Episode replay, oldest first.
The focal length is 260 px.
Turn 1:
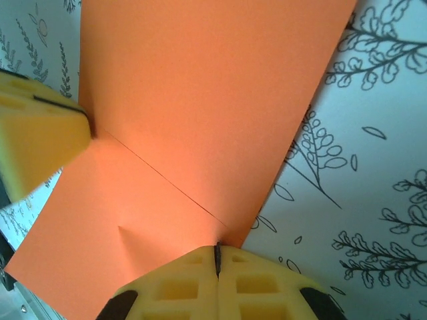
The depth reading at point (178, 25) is 7.7 centimeters.
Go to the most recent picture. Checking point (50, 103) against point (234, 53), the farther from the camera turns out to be point (50, 103).
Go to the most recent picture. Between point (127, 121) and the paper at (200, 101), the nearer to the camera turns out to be the paper at (200, 101).
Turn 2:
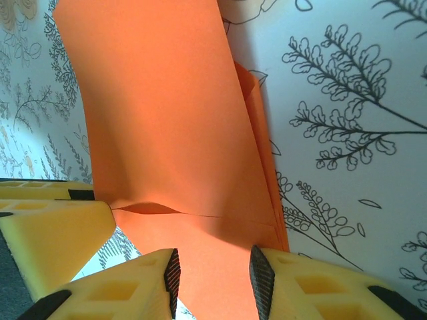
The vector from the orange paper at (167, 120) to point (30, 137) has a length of 17.9 centimeters.
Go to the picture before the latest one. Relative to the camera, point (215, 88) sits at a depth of 7.5 centimeters.
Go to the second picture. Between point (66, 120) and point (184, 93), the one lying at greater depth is point (66, 120).
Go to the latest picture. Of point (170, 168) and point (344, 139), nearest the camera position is point (344, 139).
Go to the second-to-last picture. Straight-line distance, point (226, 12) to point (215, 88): 2.0 centimeters.
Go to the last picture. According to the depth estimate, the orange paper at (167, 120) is 9.8 centimeters from the camera.
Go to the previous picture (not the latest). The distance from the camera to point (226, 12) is 6.7 centimeters.
